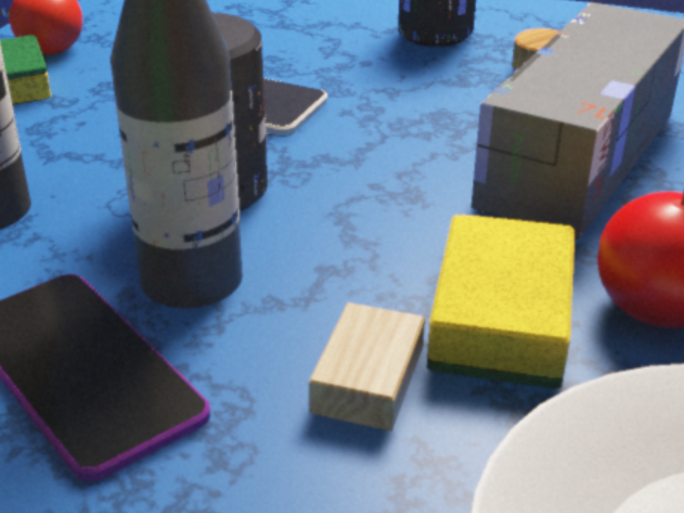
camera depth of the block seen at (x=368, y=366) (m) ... 0.484
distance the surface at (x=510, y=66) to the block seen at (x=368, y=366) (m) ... 0.415
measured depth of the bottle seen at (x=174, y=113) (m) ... 0.489
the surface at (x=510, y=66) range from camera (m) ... 0.824
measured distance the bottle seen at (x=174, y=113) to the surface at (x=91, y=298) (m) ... 0.125
